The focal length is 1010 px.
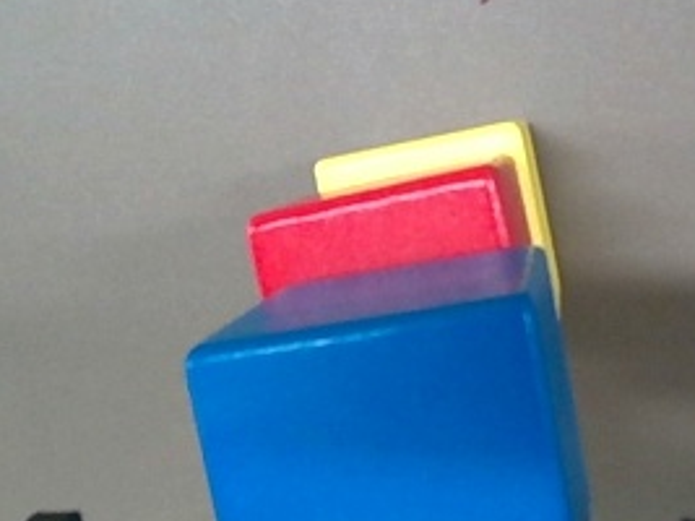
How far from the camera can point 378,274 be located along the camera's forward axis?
175 mm

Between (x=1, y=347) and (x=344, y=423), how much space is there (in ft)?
0.672

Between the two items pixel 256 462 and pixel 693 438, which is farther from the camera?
pixel 693 438

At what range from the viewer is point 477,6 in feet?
0.883

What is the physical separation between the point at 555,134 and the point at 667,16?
4.3cm

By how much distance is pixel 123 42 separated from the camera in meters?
0.294

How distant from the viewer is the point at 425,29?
0.273 metres

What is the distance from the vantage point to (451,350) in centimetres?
13.6

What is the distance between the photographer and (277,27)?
0.928 ft

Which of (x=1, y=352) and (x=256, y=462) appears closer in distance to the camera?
(x=256, y=462)

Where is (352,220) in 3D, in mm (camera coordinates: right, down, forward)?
(1, -8, 187)

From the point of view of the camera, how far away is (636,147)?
0.265 metres

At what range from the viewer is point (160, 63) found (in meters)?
0.292

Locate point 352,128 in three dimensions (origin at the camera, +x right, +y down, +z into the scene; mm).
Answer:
(2, -37, 283)

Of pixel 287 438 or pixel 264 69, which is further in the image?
pixel 264 69

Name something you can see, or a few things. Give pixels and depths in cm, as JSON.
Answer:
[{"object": "blue block", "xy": [396, 480], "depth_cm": 14.0}]

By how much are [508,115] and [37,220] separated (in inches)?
5.60

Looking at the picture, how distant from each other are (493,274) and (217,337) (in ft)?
0.137
